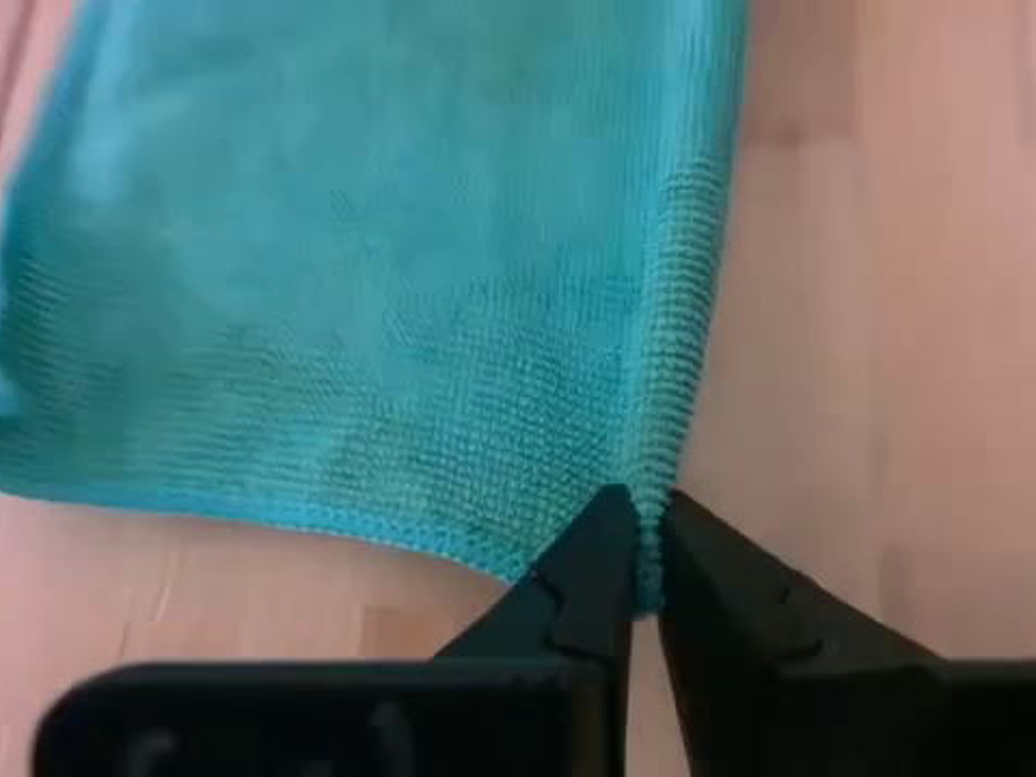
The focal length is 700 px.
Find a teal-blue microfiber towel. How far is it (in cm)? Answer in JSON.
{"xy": [344, 311], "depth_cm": 12.7}
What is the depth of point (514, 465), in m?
0.12
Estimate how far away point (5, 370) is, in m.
0.13
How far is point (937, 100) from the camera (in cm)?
13.7
